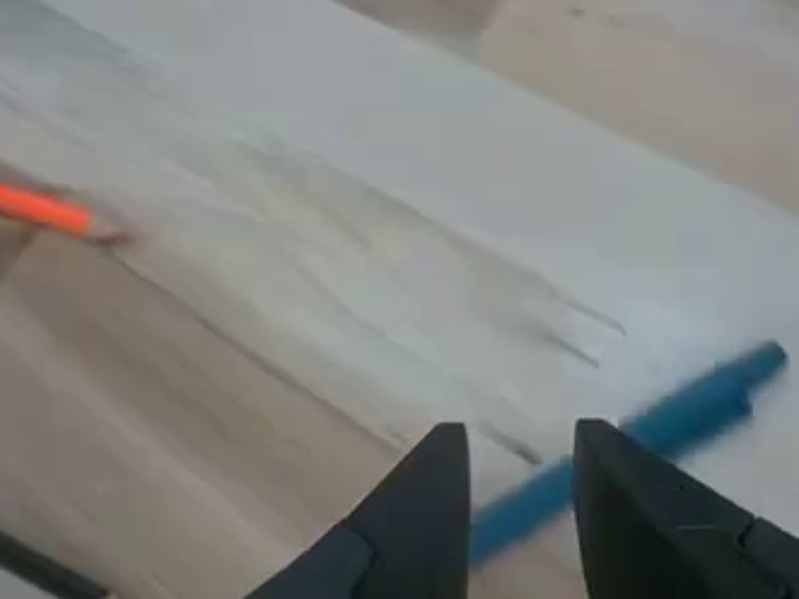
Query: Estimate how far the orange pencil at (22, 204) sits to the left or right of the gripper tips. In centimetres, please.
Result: Close to 13.8 centimetres left.
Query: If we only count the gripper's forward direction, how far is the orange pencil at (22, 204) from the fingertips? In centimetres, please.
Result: It's 13.3 centimetres.
